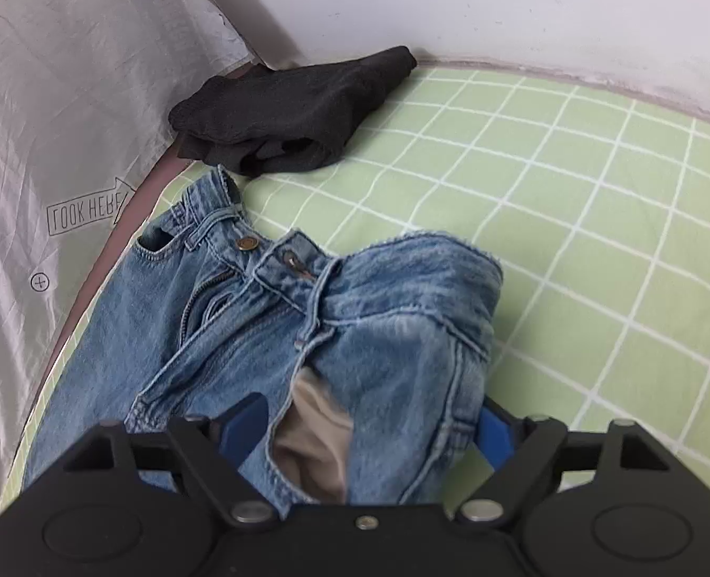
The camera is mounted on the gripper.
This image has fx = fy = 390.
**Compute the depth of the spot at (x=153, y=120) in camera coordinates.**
about 43 cm

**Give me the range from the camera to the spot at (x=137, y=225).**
about 46 cm

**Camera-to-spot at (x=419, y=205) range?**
about 24 cm

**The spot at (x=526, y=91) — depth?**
about 24 cm

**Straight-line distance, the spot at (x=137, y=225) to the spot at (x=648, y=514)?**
about 55 cm

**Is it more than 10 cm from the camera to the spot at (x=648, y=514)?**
no

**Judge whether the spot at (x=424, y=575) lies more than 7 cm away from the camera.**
no

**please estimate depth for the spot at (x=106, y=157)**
about 41 cm

